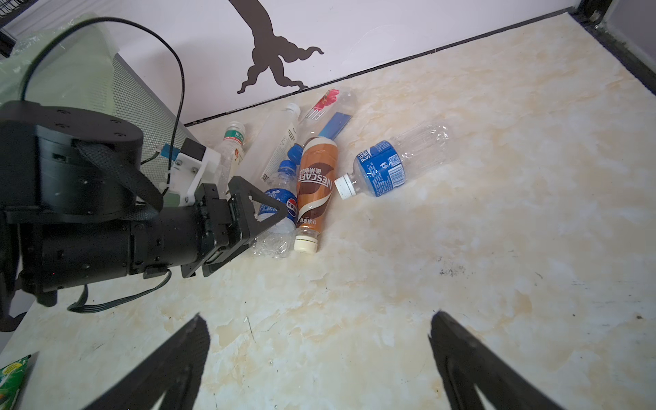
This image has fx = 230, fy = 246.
For the plastic bottle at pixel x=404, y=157 to line up with the gripper, a person would need to move it in this view to the left.
To line the white cap at pixel x=344, y=187 up with the gripper, the robot's other arm would have to move it in this image to the left.
